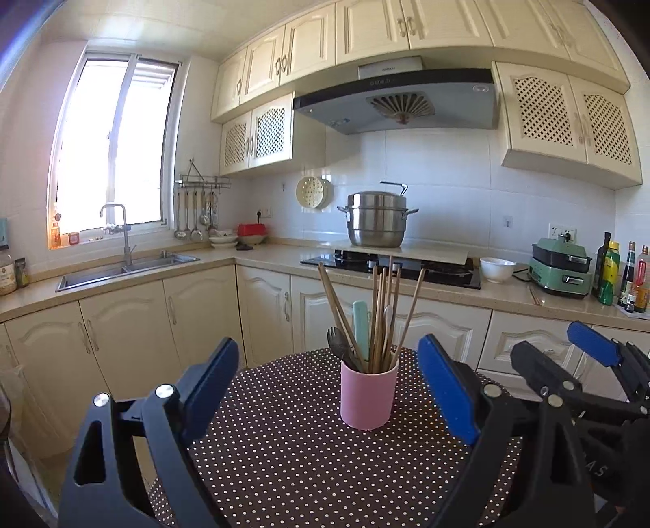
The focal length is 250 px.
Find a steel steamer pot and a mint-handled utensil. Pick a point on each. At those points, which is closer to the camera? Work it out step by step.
Steel steamer pot: pixel (376, 219), depth ~ 104.5 cm
Mint-handled utensil: pixel (360, 325), depth ~ 37.2 cm
Comparison: 37.2 < 104.5
Closer to the camera: mint-handled utensil
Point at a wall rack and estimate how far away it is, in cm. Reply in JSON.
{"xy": [202, 183], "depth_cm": 158.5}
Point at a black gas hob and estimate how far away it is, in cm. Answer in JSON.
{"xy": [445, 273], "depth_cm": 92.3}
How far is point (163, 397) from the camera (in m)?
0.065
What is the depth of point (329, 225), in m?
1.624
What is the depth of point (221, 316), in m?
1.263
